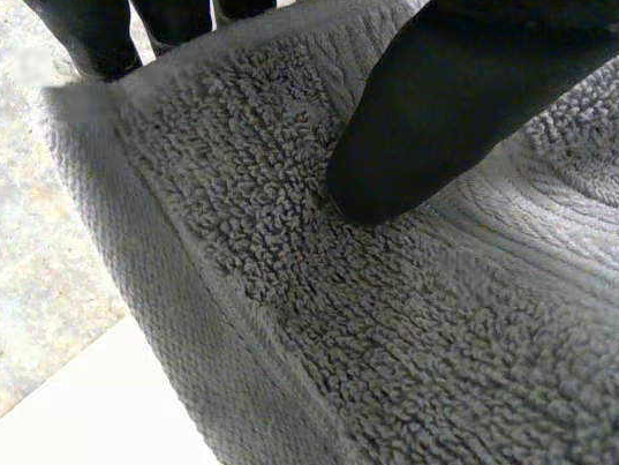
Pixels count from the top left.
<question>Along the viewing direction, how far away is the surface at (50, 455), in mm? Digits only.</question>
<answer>384</answer>
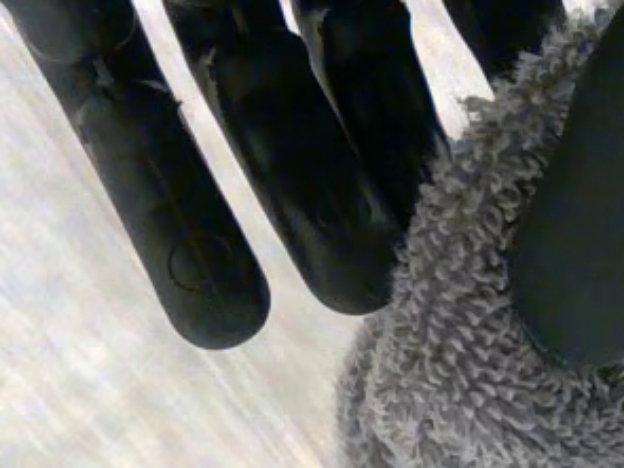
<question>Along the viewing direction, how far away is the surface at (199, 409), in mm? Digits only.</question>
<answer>637</answer>
